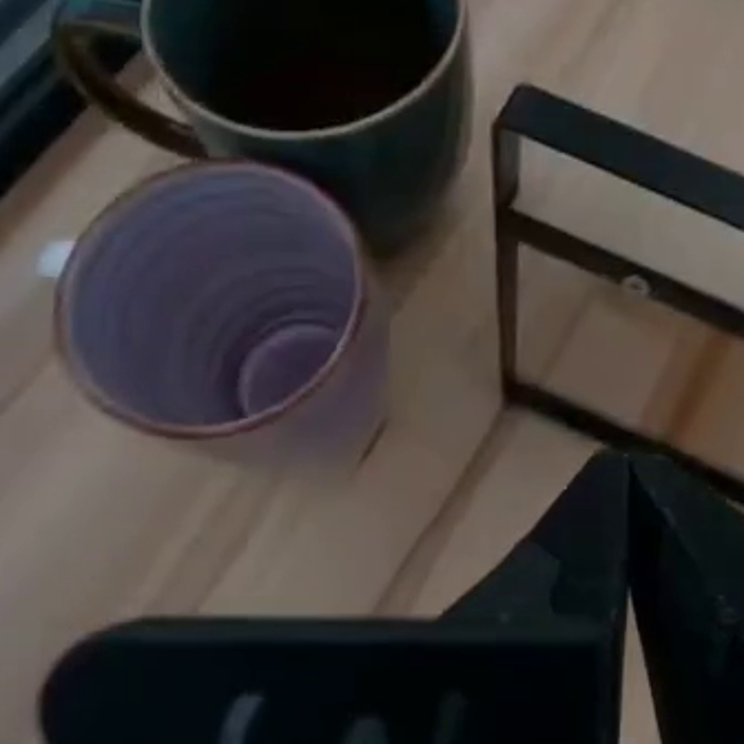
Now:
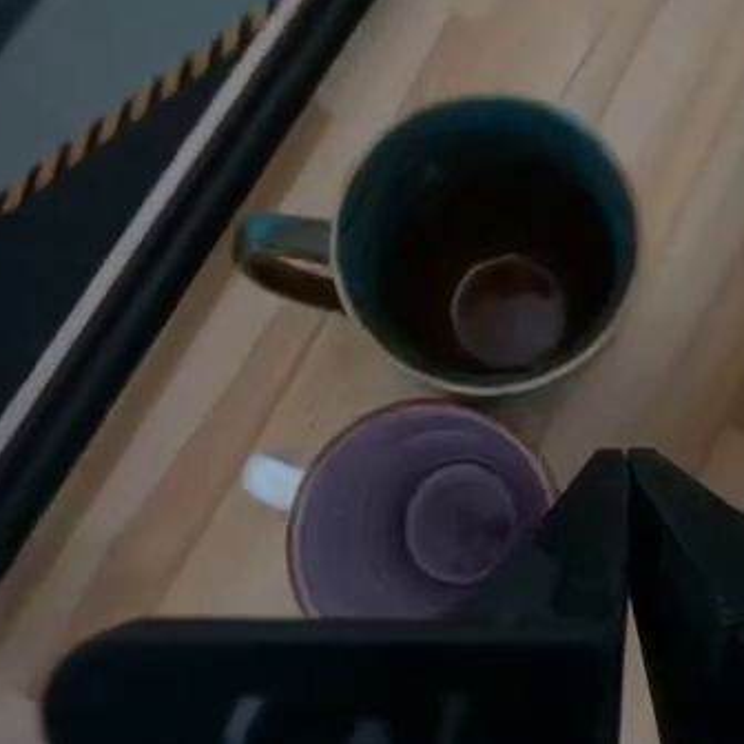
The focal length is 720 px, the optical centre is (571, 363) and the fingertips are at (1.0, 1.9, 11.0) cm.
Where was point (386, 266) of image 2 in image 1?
[211, 48]
